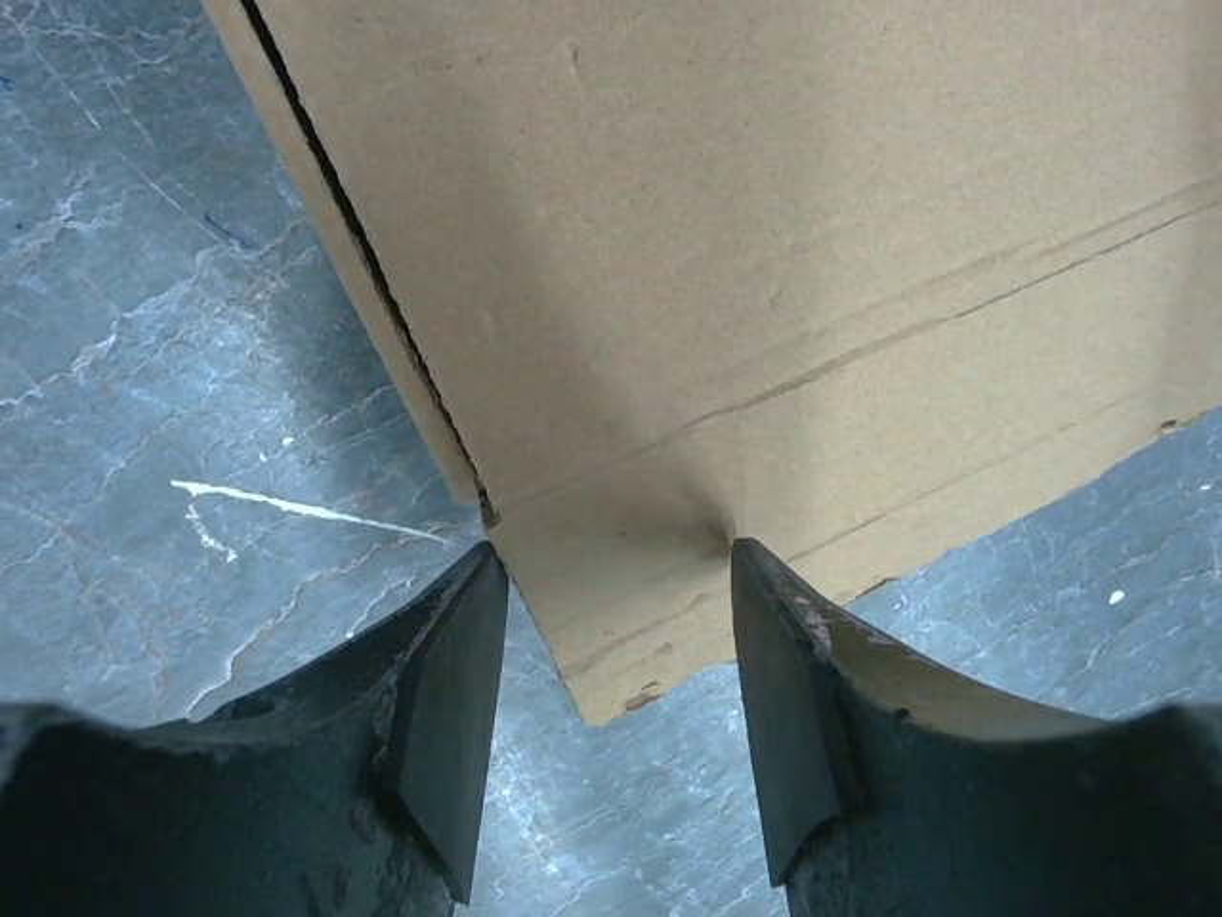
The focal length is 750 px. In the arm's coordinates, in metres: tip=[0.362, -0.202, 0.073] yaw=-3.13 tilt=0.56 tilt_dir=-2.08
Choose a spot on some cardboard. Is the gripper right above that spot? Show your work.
Cardboard: at (833, 281)
Going straight down, the gripper lands at: (610, 553)
Offset right in the picture ≈ 0.038 m
Offset up in the picture ≈ 0.054 m
Picture right, in the arm's axes = (cos(yaw), sin(yaw)) = (cos(-3.13), sin(-3.13)) = (-1.000, -0.012)
Picture up, in the arm's axes = (-sin(yaw), cos(yaw)) = (0.012, -1.000)
Move = offset right × picture right + offset up × picture up = 0.038 × (-1.000, -0.012) + 0.054 × (0.012, -1.000) = (-0.037, -0.054) m
Target = tip + move = (0.362, -0.202) + (-0.037, -0.054) = (0.325, -0.256) m
Distance to move = √((-0.037)² + (-0.054)²) = 0.065 m
Lined up (within 0.02 m)? 0.065 ≥ 0.02, so no
